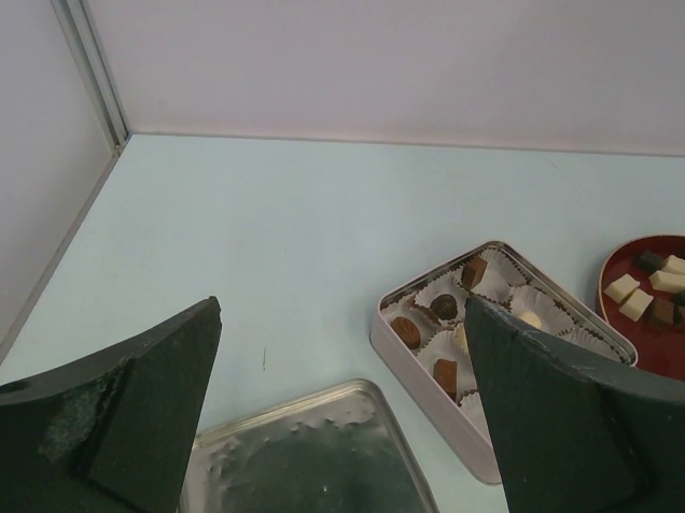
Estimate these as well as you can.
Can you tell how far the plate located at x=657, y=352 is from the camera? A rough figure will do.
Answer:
436 mm.
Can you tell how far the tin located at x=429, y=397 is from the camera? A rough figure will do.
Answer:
362 mm.
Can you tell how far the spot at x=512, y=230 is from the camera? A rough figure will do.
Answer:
559 mm.
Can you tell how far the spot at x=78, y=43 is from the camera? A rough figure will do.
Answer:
566 mm.
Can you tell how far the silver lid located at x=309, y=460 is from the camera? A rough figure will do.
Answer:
346 mm.
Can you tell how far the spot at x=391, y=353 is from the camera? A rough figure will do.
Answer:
392 mm.
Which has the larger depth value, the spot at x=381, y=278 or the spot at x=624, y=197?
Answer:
The spot at x=624, y=197.
